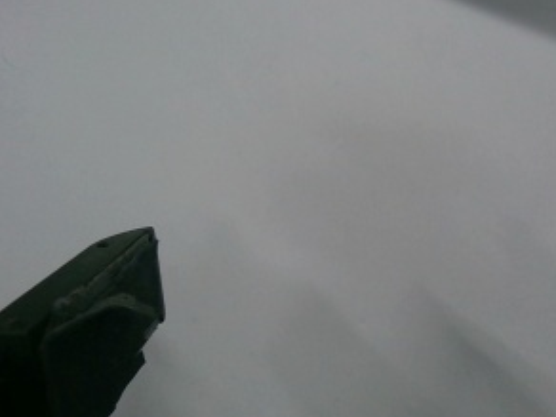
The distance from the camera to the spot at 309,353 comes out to 12.5 cm.
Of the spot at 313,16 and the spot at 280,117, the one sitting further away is the spot at 313,16.
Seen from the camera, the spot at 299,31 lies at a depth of 20.9 cm.
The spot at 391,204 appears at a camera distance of 14.8 cm.
